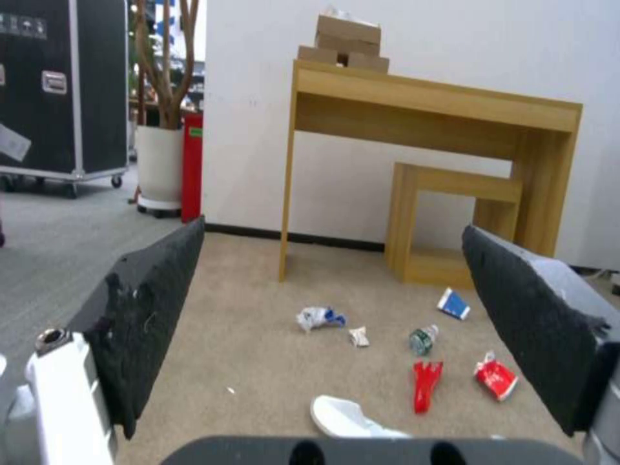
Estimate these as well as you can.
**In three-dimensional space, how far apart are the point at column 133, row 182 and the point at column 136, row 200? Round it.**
3ft

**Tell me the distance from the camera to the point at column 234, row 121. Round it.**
7ft

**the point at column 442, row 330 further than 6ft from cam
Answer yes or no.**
no

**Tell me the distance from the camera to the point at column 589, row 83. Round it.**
7ft

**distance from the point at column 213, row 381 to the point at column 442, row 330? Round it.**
3ft

